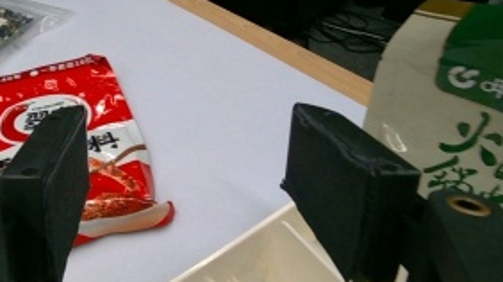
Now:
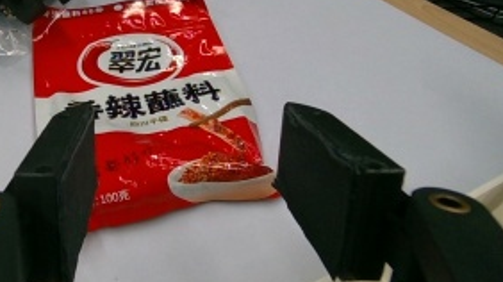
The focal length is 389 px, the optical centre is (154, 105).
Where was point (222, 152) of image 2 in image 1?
[114, 192]
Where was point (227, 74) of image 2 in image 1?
[127, 124]
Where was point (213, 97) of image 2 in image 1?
[112, 145]
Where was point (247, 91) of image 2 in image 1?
[143, 138]
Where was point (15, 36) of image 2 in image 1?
out of view
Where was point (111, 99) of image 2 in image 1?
hidden
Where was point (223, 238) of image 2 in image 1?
[118, 264]
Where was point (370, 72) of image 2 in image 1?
[247, 112]
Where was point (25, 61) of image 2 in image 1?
out of view
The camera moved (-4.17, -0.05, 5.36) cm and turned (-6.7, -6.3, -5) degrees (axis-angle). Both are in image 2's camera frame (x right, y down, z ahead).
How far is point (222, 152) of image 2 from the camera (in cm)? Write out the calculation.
Match in image 1: (114, 192)
Lens distortion: small
With the camera's turn undone = (114, 192) rotated by (6.7, 6.3, 5) degrees = (152, 143)
Disparity in x = 152 - 222 = -70 px
Pixels from centre = 152 - 154 = -2 px
Depth = (focal length * move right - pixels from centre * move ahead) / disparity = (389 * (-4.17) - (-2) * 5.36) / (-70) = (-1622.13 - (-10.72)) / (-70) = -1611.41 / (-70) = 23.0 cm
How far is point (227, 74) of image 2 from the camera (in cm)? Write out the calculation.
Match in image 1: (127, 124)
Lens distortion: small
With the camera's turn undone = (127, 124) rotated by (6.7, 6.3, 5) degrees = (170, 78)
Disparity in x = 170 - 227 = -57 px
Pixels from centre = 170 - 154 = 16 px
Depth = (focal length * move right - pixels from centre * move ahead) / disparity = (389 * (-4.17) - 16 * 5.36) / (-57) = (-1622.13 - 85.76) / (-57) = -1707.89 / (-57) = 30.0 cm
